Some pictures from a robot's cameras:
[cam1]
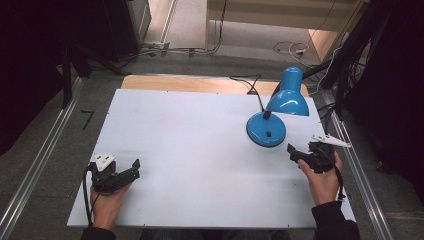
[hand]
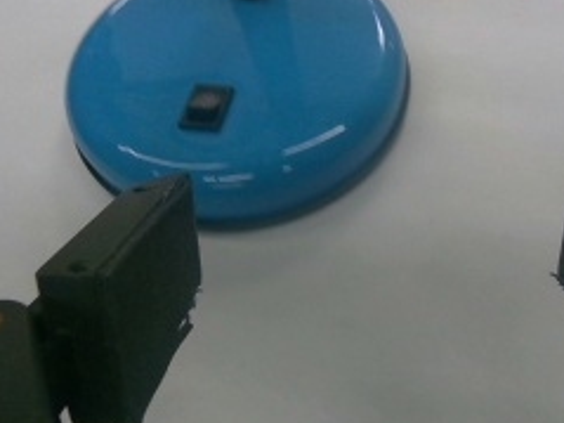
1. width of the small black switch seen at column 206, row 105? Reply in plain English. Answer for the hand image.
0.6 in
